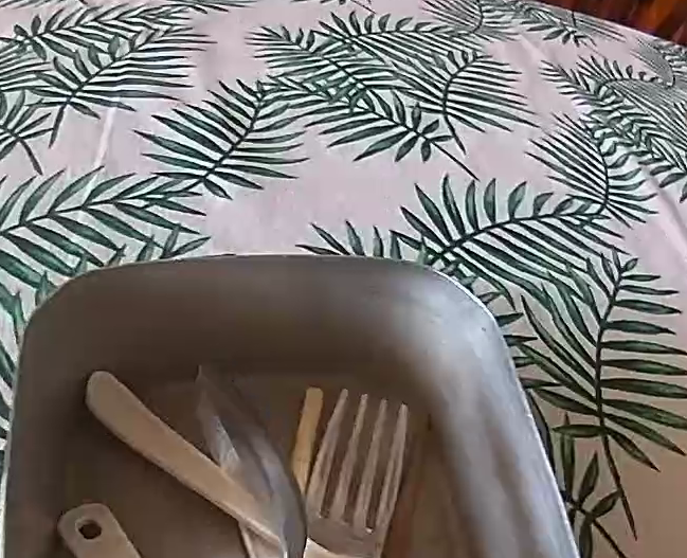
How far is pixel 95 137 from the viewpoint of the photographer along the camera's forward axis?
0.293m

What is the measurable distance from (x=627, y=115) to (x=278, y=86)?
0.250 meters

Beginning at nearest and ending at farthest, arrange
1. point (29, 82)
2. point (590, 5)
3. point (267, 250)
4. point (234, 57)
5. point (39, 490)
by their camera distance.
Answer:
point (39, 490), point (267, 250), point (29, 82), point (234, 57), point (590, 5)

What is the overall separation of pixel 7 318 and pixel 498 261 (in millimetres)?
197

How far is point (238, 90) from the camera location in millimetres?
342

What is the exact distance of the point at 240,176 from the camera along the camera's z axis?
285 mm

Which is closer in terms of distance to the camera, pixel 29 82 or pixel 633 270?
pixel 633 270

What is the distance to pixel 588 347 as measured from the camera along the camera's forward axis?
25.2 cm

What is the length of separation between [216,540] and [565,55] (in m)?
0.465

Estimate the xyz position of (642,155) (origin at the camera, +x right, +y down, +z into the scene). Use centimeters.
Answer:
(19.3, -8.9, 39.1)

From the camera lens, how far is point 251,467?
17.8 cm

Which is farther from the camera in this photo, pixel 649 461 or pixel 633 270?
pixel 633 270

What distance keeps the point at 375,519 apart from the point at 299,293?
6.8cm

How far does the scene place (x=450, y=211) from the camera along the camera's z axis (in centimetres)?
29.5

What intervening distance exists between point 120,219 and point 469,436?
6.33 inches

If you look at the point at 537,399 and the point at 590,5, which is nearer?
the point at 537,399

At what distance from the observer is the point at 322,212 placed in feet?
0.907

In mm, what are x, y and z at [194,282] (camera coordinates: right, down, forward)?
(-40, 0, 175)

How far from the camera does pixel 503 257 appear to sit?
0.917ft

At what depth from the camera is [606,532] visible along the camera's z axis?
0.192m

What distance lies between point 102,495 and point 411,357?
0.100 meters

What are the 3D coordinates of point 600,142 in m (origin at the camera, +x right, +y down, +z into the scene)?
(0.161, -0.092, 0.386)

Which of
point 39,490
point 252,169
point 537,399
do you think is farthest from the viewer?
point 252,169
